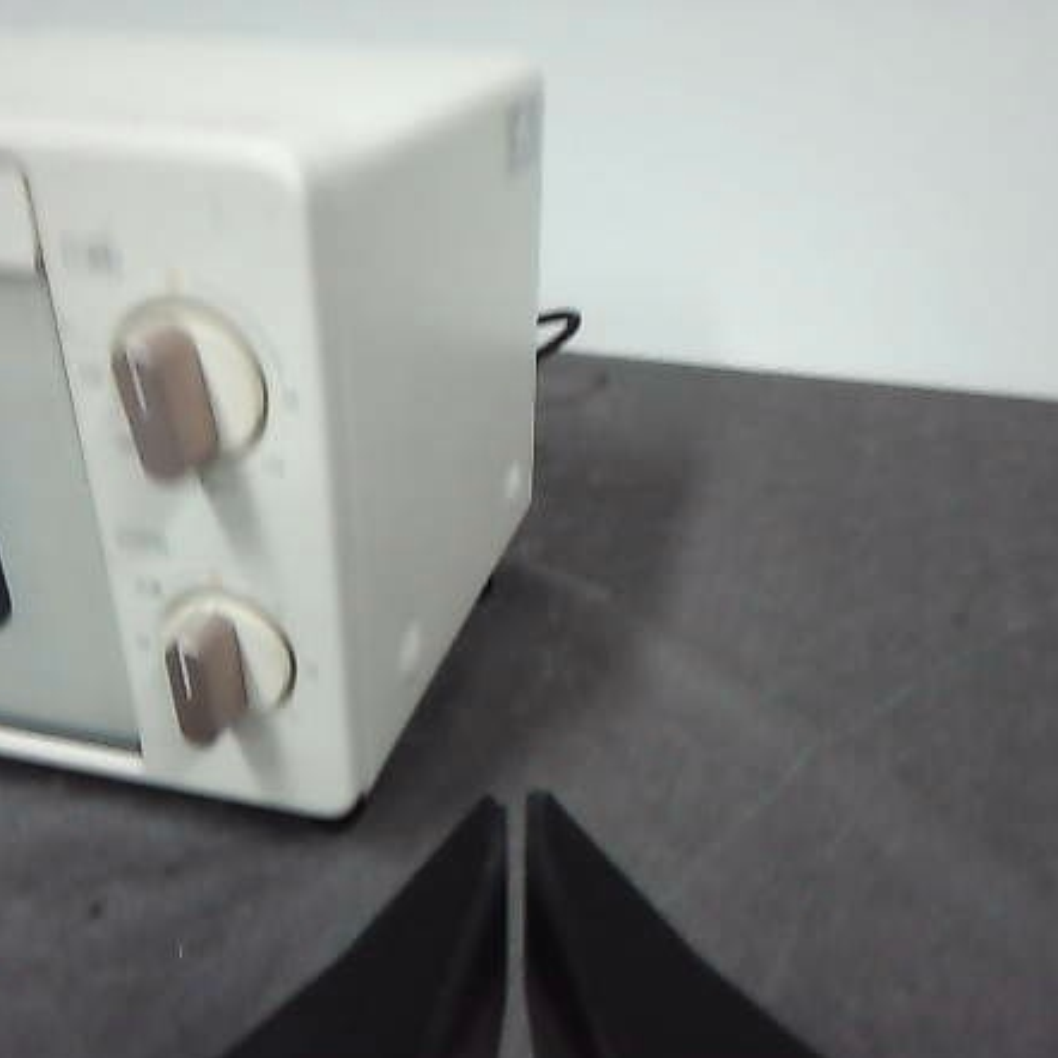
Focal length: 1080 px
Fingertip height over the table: 15.6 centimetres
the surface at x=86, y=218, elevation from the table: 18.9 centimetres
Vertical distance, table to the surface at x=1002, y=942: 0.0 centimetres
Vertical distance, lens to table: 24.4 centimetres
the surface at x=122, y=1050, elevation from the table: 0.0 centimetres
